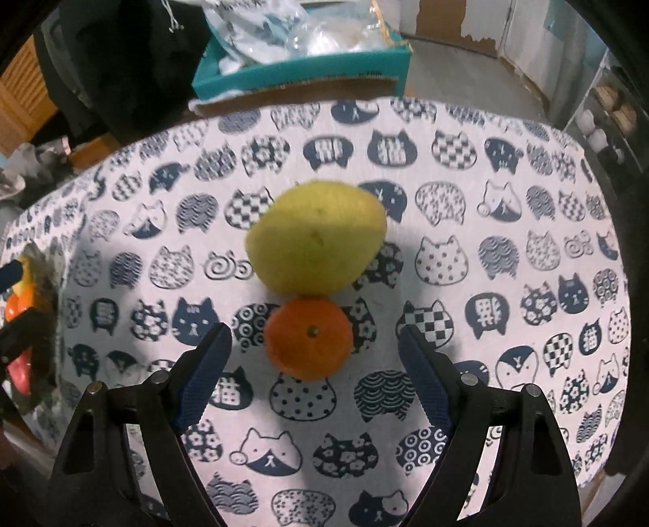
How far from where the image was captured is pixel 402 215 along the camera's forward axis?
0.170m

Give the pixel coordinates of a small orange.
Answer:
(308, 339)

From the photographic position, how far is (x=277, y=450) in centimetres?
12.8

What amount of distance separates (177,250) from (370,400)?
177 millimetres

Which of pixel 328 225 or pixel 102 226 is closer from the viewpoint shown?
pixel 328 225

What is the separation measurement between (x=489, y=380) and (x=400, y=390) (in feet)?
0.219

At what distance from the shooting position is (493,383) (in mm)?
124

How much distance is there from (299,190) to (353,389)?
12.0 centimetres

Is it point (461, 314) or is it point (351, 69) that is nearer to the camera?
point (461, 314)

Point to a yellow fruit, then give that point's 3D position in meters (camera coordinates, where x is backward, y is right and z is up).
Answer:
(319, 237), at (-0.112, 0.002, 0.011)

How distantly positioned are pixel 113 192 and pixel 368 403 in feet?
0.977

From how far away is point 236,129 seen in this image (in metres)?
0.189

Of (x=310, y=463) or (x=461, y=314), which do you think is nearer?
(x=310, y=463)

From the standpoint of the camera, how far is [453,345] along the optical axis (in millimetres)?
140

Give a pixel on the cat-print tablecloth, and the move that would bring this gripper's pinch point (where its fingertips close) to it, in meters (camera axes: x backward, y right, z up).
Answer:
[507, 284], offset (-0.016, 0.143, 0.020)

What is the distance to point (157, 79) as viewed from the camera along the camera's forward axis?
37.8 cm

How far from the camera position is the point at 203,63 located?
304 mm

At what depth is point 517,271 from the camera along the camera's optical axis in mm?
146

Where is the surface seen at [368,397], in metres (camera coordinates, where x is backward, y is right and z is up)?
(-0.137, 0.034, -0.084)

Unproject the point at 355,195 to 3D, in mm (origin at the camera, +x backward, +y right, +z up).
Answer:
(-121, 21, 34)
